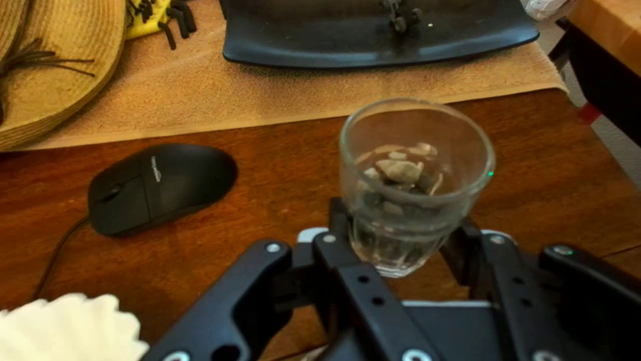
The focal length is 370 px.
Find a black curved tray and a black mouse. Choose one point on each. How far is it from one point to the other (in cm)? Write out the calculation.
Black curved tray: at (330, 34), depth ~ 34.1 cm
Black mouse: at (172, 178), depth ~ 25.6 cm
Gap in the image plane ~ 17.5 cm
Depth gap = 34.1 - 25.6 = 8.5 cm
Total distance = sqrt(gap in the image plane**2 + depth gap**2) = sqrt(17.5**2 + 8.5**2) = 19.5 cm
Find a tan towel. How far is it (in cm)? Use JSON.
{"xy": [179, 92], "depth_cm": 32.4}
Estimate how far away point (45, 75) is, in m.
0.316
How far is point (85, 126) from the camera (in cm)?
31.1
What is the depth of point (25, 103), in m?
0.313
